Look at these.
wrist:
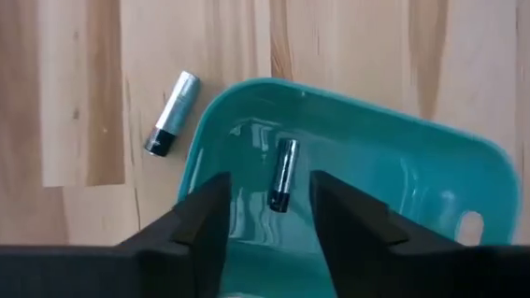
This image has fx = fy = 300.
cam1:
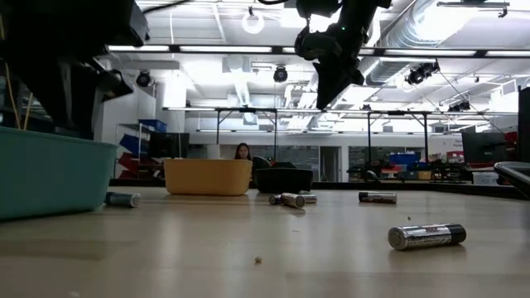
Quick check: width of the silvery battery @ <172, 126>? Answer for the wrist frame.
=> 13 mm.
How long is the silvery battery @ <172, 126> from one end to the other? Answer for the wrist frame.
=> 50 mm.
